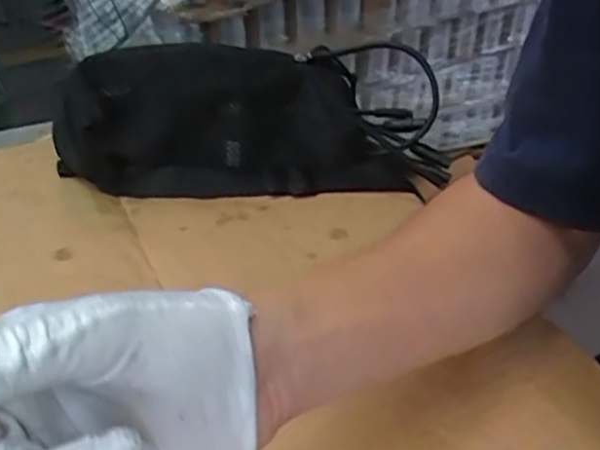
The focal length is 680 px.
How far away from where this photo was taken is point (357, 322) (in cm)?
29.0

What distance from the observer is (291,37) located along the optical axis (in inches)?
62.76

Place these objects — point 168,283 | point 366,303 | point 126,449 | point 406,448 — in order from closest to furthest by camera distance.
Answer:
1. point 126,449
2. point 366,303
3. point 406,448
4. point 168,283

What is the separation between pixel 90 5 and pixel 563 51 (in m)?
0.910

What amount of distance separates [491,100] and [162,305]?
1950 mm

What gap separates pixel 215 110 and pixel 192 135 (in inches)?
1.08

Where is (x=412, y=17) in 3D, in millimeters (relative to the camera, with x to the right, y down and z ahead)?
(292, -540, 1780)

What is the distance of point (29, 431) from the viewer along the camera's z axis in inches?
8.55

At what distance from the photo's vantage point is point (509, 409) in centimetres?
35.6

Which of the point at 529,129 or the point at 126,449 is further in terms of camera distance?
the point at 529,129

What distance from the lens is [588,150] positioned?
0.338 metres

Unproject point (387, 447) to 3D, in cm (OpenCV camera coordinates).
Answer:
(4.2, 10.6, 32.7)

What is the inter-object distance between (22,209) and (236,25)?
1.102 meters

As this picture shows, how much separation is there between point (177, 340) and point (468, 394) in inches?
7.69

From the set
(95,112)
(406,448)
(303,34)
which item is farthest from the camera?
(303,34)

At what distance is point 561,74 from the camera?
0.339 meters

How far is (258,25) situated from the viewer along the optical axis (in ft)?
5.061

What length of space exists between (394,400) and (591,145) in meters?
0.159

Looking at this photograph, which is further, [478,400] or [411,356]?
[478,400]

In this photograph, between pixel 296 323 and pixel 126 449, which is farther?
pixel 296 323

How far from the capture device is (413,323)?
1.021 feet

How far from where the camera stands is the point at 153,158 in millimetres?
512

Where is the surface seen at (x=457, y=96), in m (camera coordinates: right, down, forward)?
(0.453, -0.369, 1.981)
